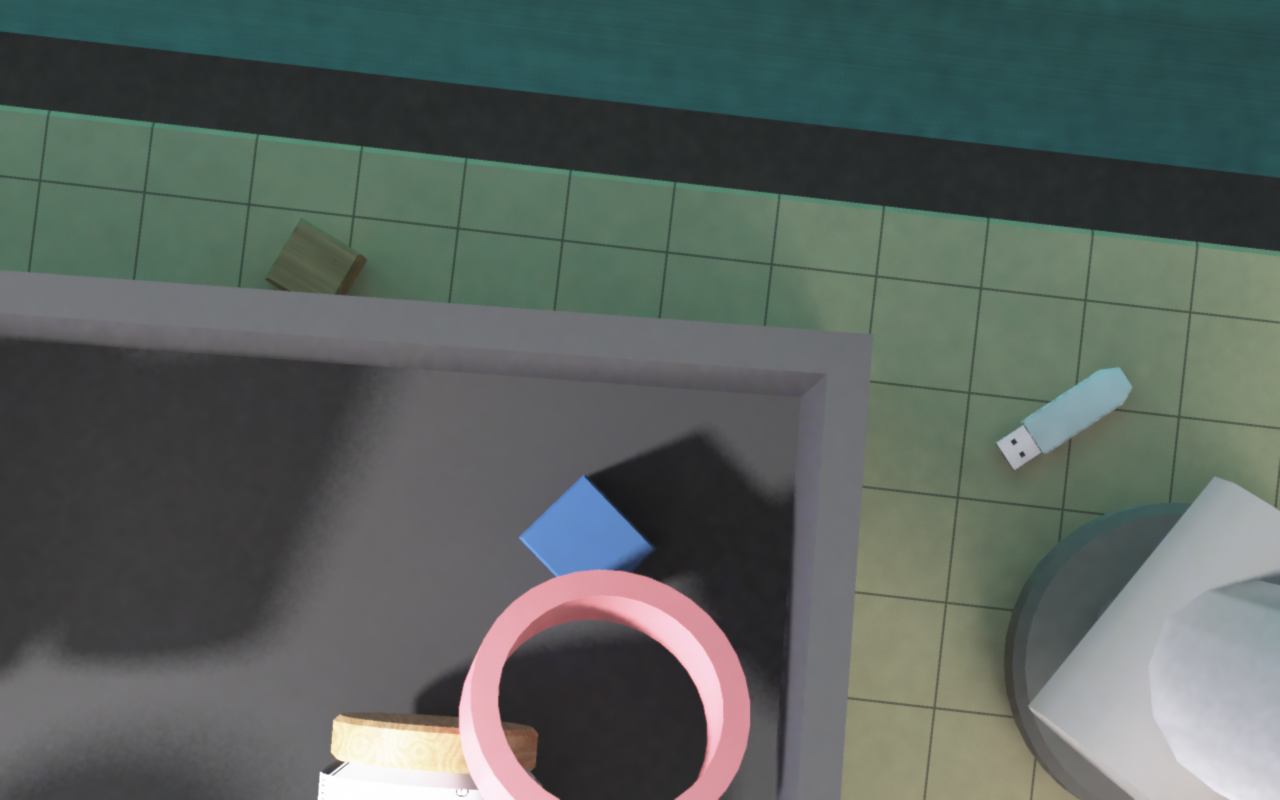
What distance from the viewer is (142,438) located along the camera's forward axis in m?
1.193

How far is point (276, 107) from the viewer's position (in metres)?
1.852

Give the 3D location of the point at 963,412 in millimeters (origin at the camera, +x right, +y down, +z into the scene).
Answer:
(116, 4, 1198)

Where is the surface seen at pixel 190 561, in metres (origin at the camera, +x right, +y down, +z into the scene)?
(-0.160, 0.057, 1.191)

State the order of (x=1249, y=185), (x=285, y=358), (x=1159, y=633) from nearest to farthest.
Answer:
1. (x=1159, y=633)
2. (x=285, y=358)
3. (x=1249, y=185)

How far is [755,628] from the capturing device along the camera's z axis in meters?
1.190

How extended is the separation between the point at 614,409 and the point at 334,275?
110 mm

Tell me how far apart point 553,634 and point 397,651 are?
5.6cm

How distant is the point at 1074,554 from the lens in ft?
3.807

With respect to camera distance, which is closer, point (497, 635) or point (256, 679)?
point (497, 635)

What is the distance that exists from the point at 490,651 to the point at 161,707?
0.487ft

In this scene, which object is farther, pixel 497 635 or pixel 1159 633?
pixel 497 635

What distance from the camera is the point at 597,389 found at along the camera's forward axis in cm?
119.4

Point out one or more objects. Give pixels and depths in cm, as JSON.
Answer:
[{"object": "plug", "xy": [1065, 416], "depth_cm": 118.9}, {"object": "jar", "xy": [408, 757], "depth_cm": 111.6}]

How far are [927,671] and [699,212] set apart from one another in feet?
0.600

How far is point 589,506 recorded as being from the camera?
45.50 inches

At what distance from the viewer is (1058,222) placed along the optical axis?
6.070 ft

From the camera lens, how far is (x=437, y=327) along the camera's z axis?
1027mm
